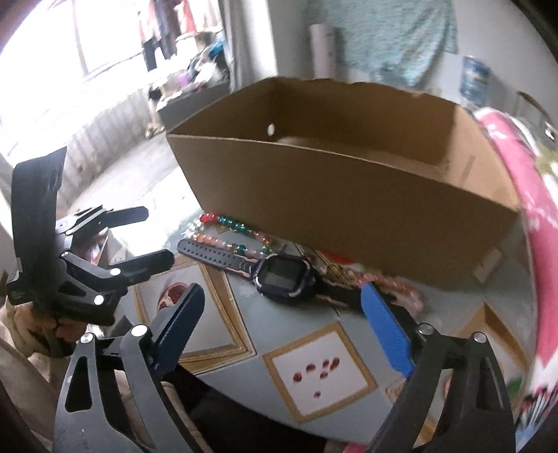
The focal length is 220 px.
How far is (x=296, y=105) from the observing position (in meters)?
0.307

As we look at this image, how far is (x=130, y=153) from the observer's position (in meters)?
1.515

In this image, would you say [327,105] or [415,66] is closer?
[327,105]

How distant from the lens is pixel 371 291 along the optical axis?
99mm

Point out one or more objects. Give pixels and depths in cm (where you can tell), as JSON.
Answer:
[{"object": "watch", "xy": [284, 278], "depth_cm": 17.4}, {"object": "pink flowered blanket", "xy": [537, 243]}]

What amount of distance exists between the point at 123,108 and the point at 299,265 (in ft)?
8.042

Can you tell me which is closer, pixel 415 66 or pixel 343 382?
pixel 343 382

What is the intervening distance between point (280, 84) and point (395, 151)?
0.211 meters

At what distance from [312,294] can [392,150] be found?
0.830ft

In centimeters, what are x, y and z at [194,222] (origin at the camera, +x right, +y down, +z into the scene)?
(-11.2, -0.8, 24.9)

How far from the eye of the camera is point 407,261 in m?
0.150

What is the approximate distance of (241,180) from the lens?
172 mm

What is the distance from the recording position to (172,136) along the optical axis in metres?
0.167

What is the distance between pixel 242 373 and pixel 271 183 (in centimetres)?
15.2

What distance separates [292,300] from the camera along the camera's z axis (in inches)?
6.56

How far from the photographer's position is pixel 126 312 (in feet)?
0.595

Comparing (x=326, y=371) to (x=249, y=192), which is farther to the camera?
(x=249, y=192)

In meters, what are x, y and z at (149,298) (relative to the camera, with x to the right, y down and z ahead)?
(-0.149, 0.076, 0.192)
